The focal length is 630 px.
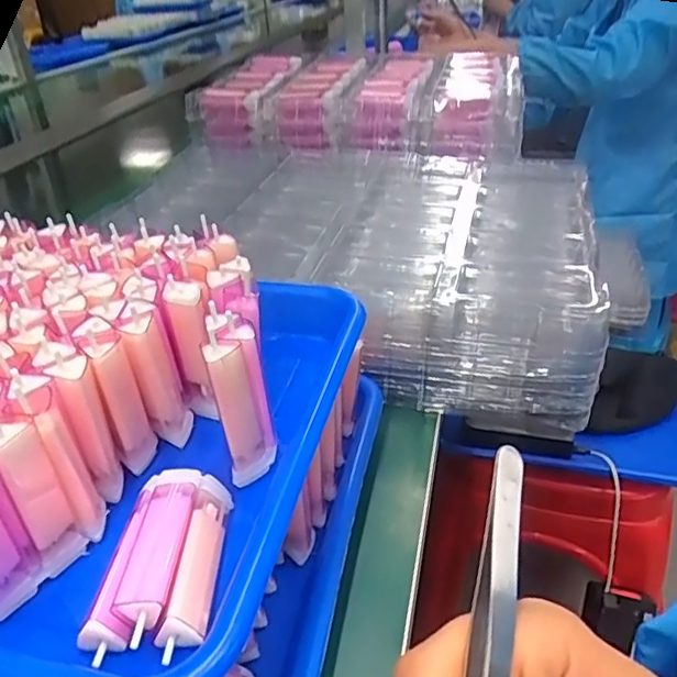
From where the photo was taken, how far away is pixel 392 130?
0.766 meters

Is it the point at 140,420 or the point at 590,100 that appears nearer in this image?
the point at 140,420

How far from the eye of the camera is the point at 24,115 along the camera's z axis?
1.890 m

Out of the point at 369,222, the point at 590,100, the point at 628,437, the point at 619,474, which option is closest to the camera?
the point at 369,222

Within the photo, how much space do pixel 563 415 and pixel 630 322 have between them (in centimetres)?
68.2

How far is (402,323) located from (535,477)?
1.382ft

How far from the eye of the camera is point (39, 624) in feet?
0.732

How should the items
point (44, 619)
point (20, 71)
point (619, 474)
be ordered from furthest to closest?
point (20, 71) > point (619, 474) > point (44, 619)

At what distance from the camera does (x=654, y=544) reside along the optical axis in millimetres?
742

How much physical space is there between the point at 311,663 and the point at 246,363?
13.0 centimetres

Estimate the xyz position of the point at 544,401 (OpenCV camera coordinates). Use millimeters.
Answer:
(134, 41, 409)

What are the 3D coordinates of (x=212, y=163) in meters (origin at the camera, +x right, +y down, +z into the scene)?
(-0.138, -0.192, 0.688)

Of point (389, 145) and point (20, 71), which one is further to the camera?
point (20, 71)

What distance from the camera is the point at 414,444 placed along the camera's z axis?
443mm

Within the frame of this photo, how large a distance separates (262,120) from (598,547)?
2.220 ft

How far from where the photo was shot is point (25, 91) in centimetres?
185.9

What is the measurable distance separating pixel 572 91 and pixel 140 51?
1.970 meters

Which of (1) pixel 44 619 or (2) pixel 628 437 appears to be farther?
(2) pixel 628 437

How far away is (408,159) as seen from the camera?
650 mm

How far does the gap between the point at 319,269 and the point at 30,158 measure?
182.5 cm

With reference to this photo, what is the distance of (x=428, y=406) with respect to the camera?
0.439 metres

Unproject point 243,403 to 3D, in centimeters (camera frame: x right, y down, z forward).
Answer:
(-4.0, 2.7, 26.1)

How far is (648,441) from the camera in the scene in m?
0.782
